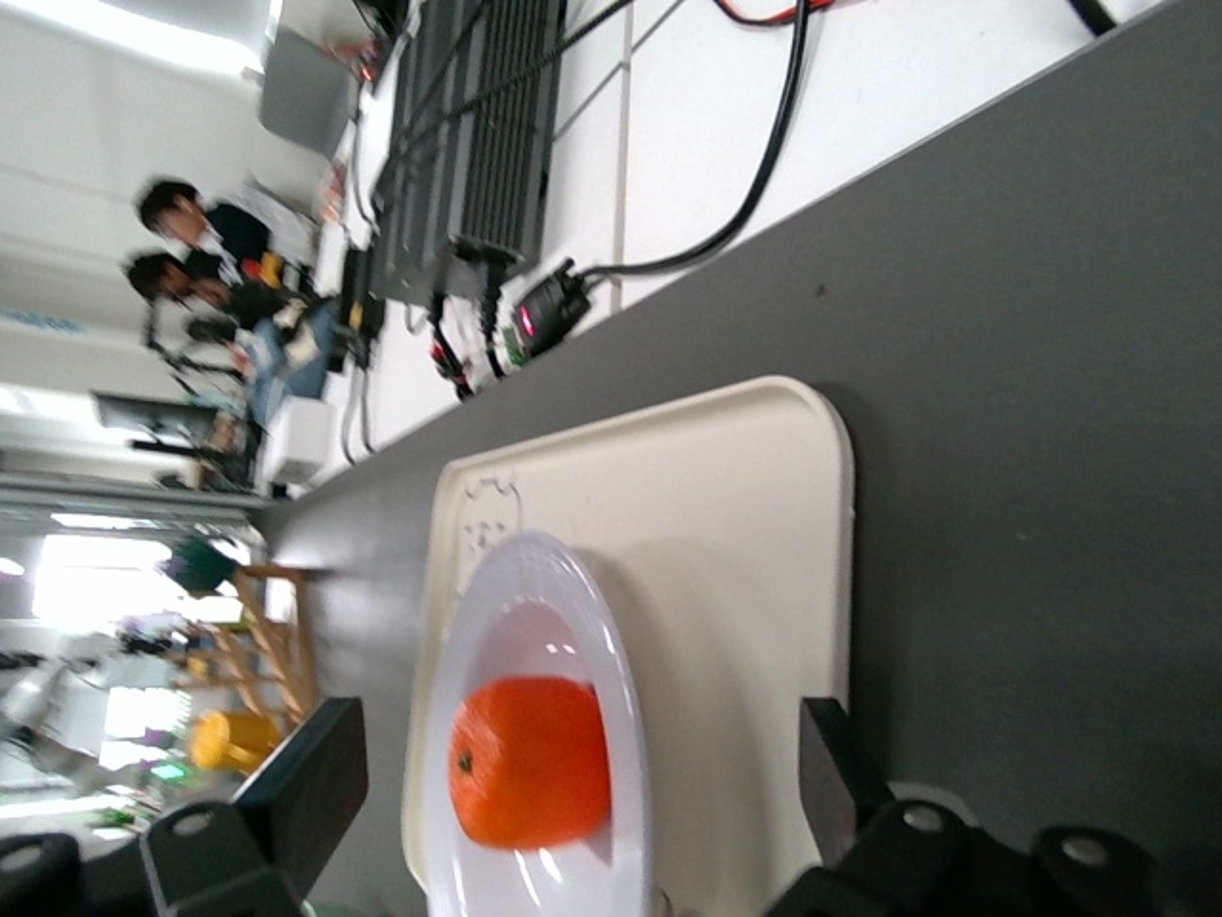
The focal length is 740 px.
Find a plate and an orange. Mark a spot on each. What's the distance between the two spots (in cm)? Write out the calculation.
Plate: pixel (531, 616), depth ≈ 36.8 cm
Orange: pixel (527, 746), depth ≈ 28.1 cm
Offset in the image plane ≈ 3.3 cm
Depth offset = 36.8 − 28.1 = 8.7 cm
Total distance = √(offset in the image plane² + depth offset²) = √(3.3² + 8.7²) = 9.3 cm
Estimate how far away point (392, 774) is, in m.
0.57
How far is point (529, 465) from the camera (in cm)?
42.3
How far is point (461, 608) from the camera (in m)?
0.43
